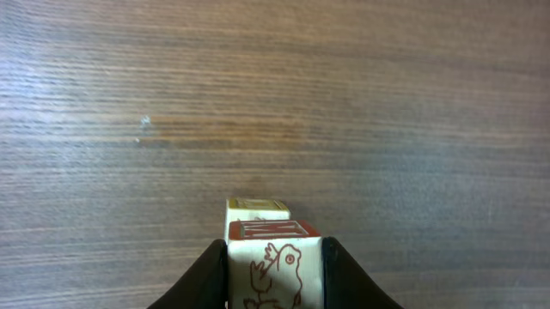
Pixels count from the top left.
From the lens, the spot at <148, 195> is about fifteen centimetres away.
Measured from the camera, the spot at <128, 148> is fifteen centimetres away.
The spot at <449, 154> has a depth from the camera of eighteen centimetres.
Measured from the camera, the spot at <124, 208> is fifteen centimetres away.
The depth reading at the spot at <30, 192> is fourteen centimetres.
